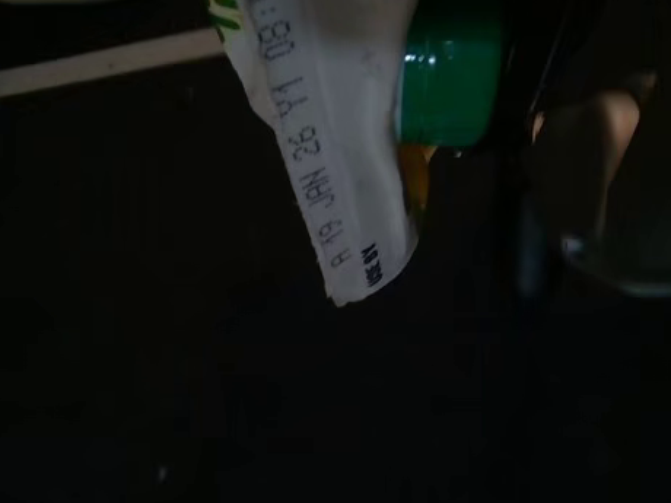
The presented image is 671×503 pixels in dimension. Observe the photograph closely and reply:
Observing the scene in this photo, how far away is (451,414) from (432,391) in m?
0.025

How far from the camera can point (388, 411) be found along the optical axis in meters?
0.510

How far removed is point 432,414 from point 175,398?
22.4 centimetres

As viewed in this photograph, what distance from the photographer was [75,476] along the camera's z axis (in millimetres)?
551

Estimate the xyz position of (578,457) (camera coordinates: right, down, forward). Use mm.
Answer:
(200, 169, 486)

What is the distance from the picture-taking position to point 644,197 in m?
0.197

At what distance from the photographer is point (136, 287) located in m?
0.529

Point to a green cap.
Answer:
(447, 67)

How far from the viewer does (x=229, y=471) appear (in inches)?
21.08

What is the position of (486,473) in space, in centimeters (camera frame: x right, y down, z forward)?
(12.6, 18.4, 49.5)

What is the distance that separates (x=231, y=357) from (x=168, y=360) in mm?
56

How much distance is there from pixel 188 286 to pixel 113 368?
0.332 feet

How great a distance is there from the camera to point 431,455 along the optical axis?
1.670ft

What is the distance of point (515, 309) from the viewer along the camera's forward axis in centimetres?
49.3

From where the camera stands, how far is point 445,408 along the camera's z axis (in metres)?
0.507

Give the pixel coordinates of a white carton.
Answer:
(309, 53)
